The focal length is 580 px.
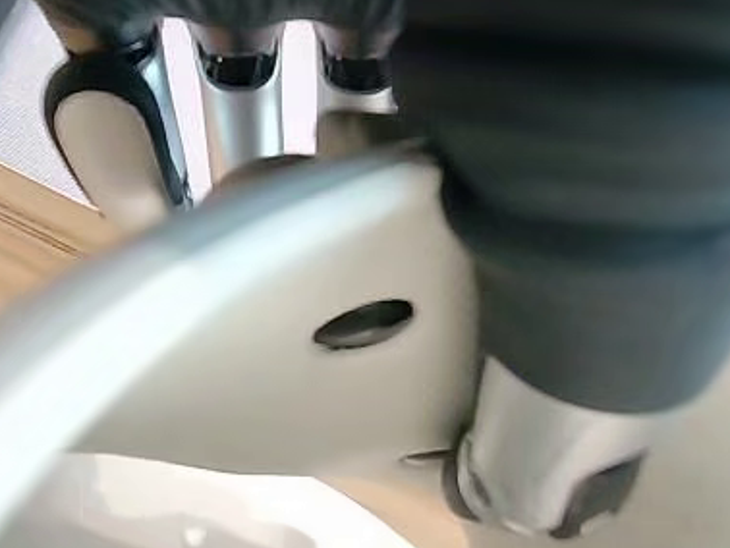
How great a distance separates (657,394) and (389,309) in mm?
31

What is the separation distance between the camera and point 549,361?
0.067 m

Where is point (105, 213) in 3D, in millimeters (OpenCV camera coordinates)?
(-48, -11, 104)

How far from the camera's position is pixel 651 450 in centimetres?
10.9

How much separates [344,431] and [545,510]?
31 mm

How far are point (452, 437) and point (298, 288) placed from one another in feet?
0.149

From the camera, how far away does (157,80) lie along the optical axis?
0.088 meters

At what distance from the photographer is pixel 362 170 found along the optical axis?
60 mm

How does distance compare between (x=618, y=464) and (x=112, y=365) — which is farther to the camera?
(x=618, y=464)

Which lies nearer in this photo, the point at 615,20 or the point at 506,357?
the point at 615,20

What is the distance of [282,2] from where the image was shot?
0.236 ft

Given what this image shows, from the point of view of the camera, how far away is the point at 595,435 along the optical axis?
7.5 centimetres

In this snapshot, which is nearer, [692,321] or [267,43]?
[692,321]

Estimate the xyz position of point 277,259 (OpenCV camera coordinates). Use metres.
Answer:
(-0.009, -0.001, 0.057)

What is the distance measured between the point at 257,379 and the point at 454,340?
25 mm

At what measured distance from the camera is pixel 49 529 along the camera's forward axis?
11.8cm

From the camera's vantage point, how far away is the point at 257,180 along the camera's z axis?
61 mm

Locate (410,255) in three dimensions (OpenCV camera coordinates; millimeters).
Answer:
(5, -2, 63)

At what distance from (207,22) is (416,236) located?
41 millimetres

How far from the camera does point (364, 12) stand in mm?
73

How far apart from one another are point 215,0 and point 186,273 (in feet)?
0.122
